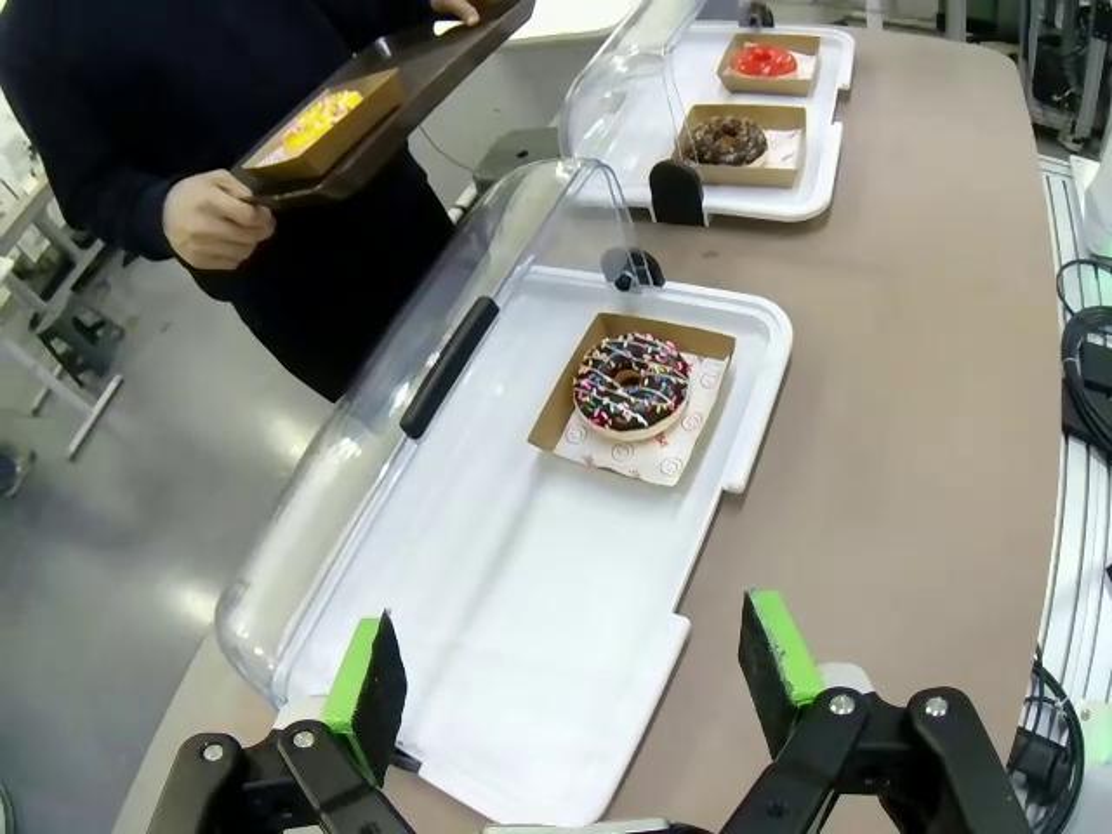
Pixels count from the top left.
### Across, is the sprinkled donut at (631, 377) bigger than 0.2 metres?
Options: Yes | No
No

